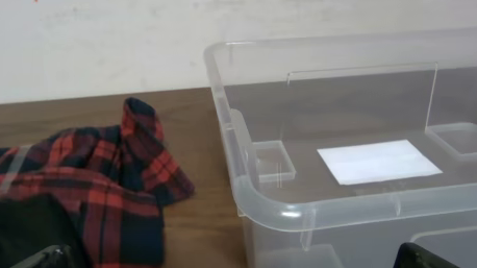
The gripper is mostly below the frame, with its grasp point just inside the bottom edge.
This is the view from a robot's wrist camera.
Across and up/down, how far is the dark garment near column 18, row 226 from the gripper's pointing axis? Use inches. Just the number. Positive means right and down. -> -6.1, 3.7
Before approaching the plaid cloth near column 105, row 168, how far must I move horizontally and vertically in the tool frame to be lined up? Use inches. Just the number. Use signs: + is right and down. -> -4.7, 3.9
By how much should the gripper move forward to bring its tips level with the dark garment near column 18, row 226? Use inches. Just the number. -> 5.0
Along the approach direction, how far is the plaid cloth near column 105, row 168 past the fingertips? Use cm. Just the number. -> 21.9
